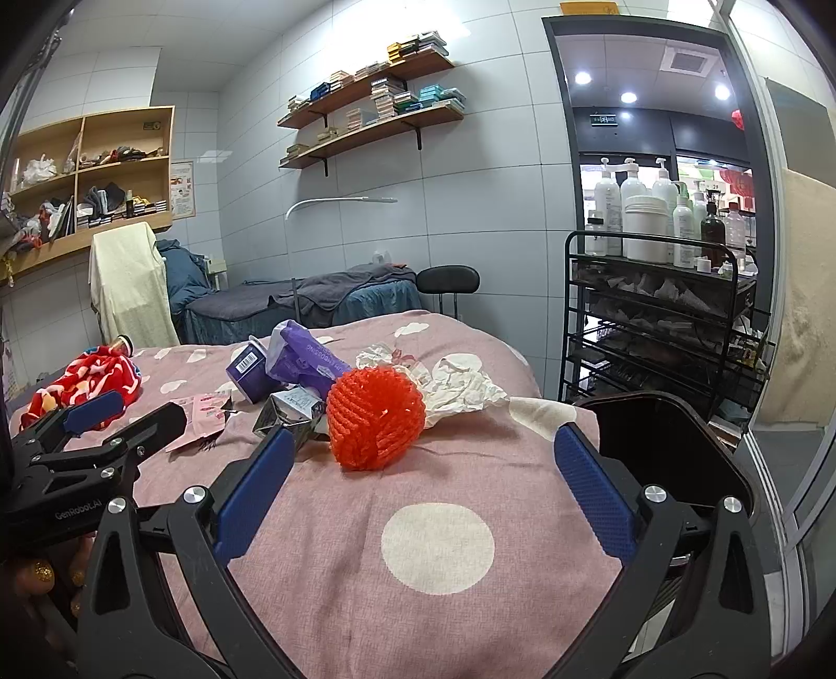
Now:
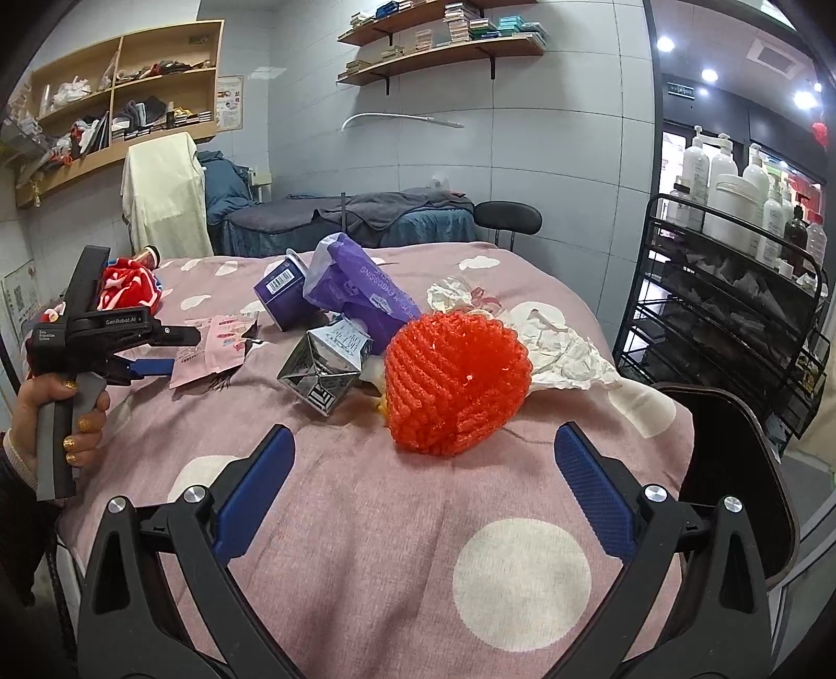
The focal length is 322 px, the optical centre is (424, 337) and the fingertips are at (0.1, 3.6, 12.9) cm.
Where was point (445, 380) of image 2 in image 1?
[364, 413]
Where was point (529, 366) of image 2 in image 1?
[418, 395]
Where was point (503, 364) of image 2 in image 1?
[400, 397]
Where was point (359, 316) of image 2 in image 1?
[311, 384]
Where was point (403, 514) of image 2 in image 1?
[343, 505]
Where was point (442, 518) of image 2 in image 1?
[370, 504]
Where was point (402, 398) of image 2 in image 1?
[337, 430]
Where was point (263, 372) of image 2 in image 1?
[240, 433]
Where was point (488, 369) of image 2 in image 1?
[391, 402]
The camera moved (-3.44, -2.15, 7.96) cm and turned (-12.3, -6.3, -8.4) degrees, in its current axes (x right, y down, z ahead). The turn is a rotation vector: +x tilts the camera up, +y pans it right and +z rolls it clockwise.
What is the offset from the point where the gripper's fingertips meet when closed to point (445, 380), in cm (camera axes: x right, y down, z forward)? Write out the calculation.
Same point in image 1: (364, 413)
Lens distortion: too large to triangulate
Depth ≈ 16.2 cm
Right of the camera = (x - centre x) * depth / focal length = (445 - 424) * 16.2 / 322 = 1.1 cm
Down from the camera = (y - centre y) * depth / focal length = (380 - 337) * 16.2 / 322 = 2.2 cm
From the fingertips = (right, down, depth) - fingertips = (1.1, 2.2, 16.2) - (0.1, 3.6, 12.9) = (1.0, -1.4, 3.3) cm
Between the fingers? no
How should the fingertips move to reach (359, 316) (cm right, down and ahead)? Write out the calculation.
Same point in image 1: (311, 384)
Lens distortion: too large to triangulate
Depth ≈ 32.3 cm
Right of the camera = (x - centre x) * depth / focal length = (359 - 424) * 32.3 / 322 = -6.5 cm
Down from the camera = (y - centre y) * depth / focal length = (316 - 337) * 32.3 / 322 = -2.1 cm
From the fingertips = (right, down, depth) - fingertips = (-6.5, -2.1, 32.3) - (0.1, 3.6, 12.9) = (-6.6, -5.7, 19.4) cm
Between the fingers? no
